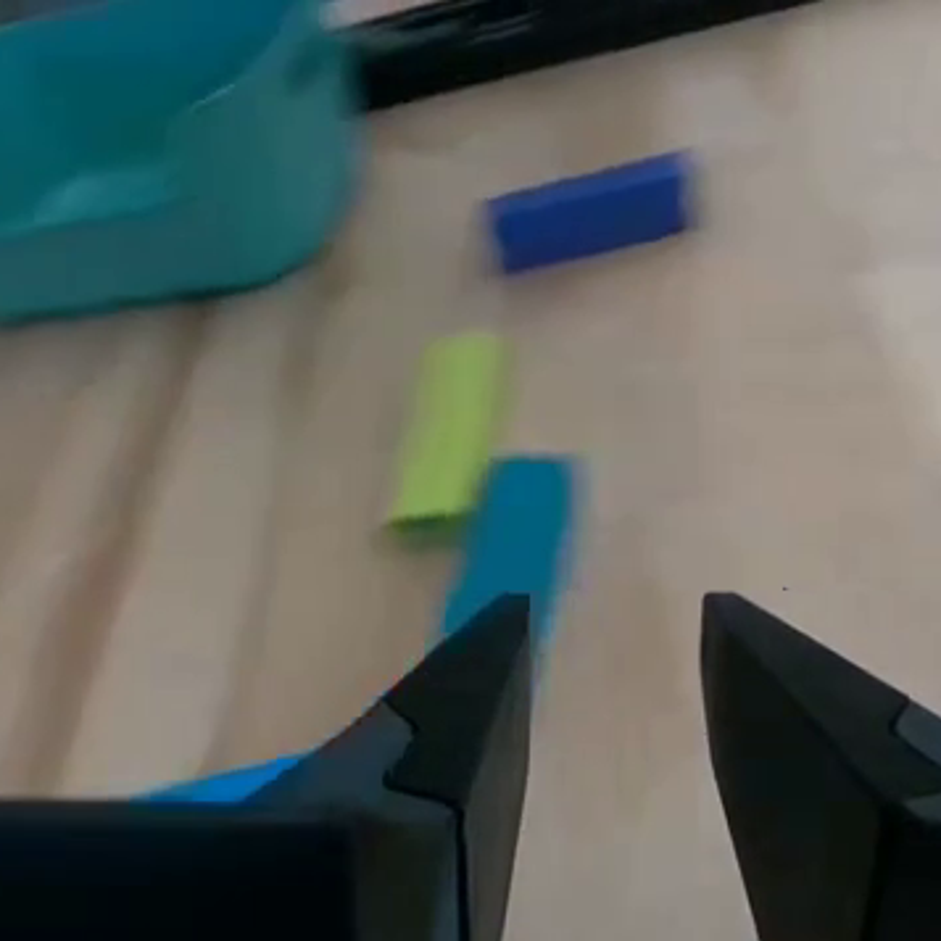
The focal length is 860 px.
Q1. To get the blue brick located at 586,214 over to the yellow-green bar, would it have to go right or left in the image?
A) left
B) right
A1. A) left

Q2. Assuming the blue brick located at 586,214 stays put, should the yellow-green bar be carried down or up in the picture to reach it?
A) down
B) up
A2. B) up

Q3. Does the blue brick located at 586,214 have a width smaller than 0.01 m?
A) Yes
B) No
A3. B) No

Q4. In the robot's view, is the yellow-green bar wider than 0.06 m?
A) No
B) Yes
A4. A) No

